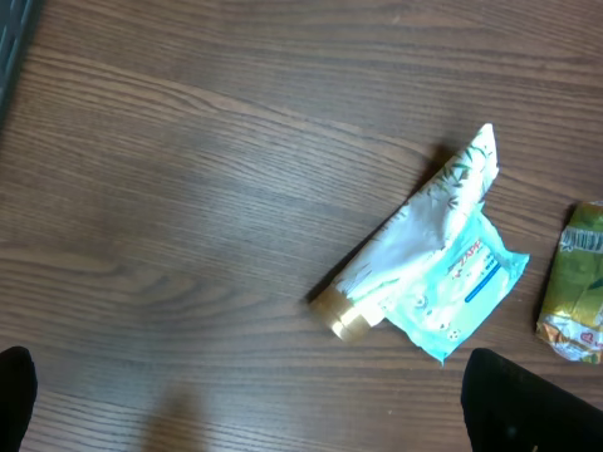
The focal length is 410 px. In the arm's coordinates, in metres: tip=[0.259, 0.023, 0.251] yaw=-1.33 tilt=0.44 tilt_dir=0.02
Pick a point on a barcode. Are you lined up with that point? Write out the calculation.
Barcode: pixel (588, 240)
Going straight down, the gripper lands at: (209, 258)
Gap right in the image: about 0.337 m
Gap up in the image: about 0.020 m
Image right, in the arm's axes = (cos(yaw), sin(yaw)) = (cos(-1.33), sin(-1.33)) = (0.238, -0.971)
Image up, in the arm's axes = (-sin(yaw), cos(yaw)) = (0.971, 0.238)
Move = gap right * image right + gap up * image up = 0.337 * (0.238, -0.971) + 0.020 * (0.971, 0.238) = (0.100, -0.322) m
Target = tip + move = (0.259, 0.023) + (0.100, -0.322) = (0.359, -0.299) m
Distance to move = sqrt(0.100^2 + (-0.322)^2) = 0.337 m
Lined up (within 0.02 m)? 0.337 >= 0.02, so no
